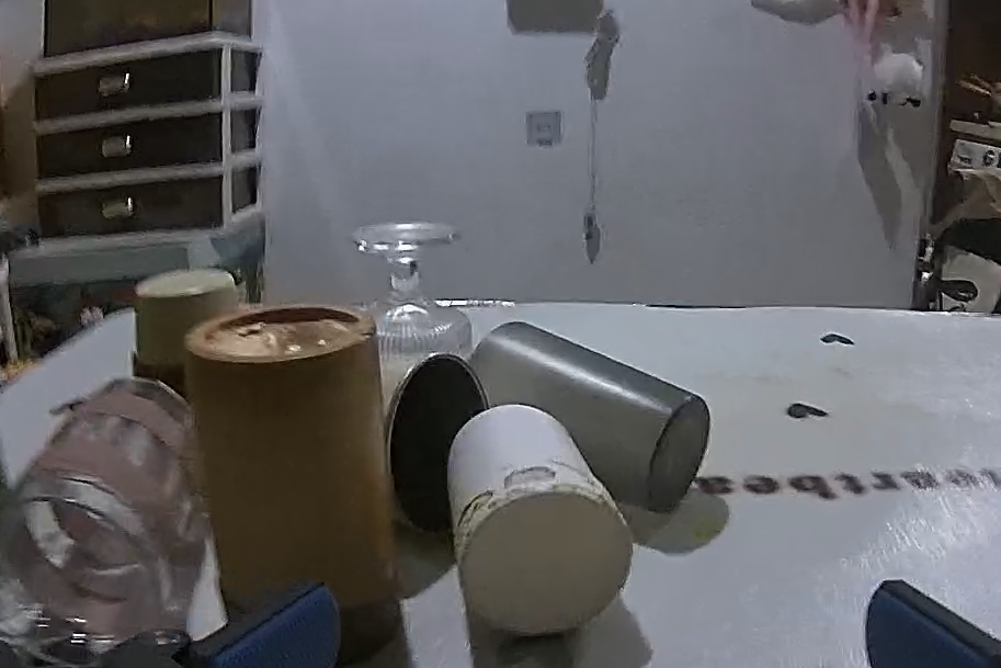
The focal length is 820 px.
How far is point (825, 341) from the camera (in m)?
0.678
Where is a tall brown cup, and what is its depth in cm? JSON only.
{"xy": [285, 381], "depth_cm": 24.4}
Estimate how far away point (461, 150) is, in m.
1.279
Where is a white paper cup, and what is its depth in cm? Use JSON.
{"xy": [541, 539], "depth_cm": 29.3}
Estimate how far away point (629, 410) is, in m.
0.382
